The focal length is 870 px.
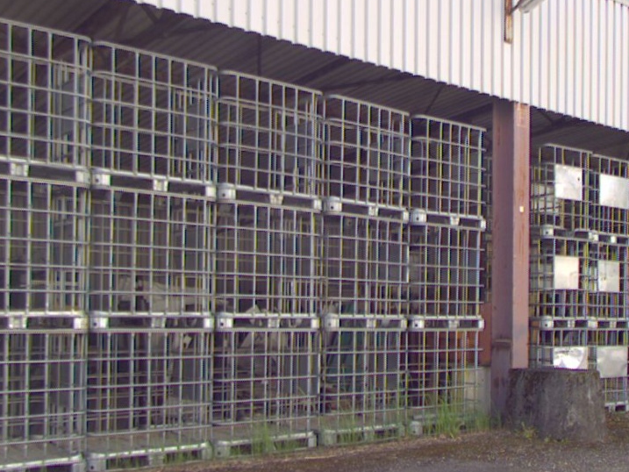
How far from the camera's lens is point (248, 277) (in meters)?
9.32

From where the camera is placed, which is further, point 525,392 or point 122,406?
point 525,392

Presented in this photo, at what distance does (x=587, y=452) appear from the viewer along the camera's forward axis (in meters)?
8.55

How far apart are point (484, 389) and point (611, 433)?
169 cm

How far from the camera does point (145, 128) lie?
758cm

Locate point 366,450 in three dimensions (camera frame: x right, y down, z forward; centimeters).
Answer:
(52, 206, 852)

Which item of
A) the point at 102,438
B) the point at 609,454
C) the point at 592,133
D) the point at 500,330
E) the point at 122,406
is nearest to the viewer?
the point at 122,406

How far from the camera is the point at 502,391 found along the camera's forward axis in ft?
34.5

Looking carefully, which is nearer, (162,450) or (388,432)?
(162,450)

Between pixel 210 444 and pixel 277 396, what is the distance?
1.82m

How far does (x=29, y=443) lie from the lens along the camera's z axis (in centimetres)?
738

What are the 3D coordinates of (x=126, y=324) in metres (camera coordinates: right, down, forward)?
(-1.88, 0.86, 8.77)

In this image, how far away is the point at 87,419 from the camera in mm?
7194

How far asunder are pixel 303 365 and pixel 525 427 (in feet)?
9.30

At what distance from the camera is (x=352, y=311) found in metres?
9.28

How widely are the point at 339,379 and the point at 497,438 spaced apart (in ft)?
6.44

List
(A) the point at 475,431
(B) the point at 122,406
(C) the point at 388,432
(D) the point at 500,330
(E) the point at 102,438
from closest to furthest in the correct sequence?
1. (B) the point at 122,406
2. (E) the point at 102,438
3. (C) the point at 388,432
4. (A) the point at 475,431
5. (D) the point at 500,330

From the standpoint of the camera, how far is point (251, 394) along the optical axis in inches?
373

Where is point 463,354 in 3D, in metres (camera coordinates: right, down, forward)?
(2.09, 1.59, 12.02)

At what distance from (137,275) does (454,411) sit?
149 inches

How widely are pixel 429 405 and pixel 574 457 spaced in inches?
78.5

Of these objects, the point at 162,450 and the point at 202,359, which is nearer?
the point at 162,450

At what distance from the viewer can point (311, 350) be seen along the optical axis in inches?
337
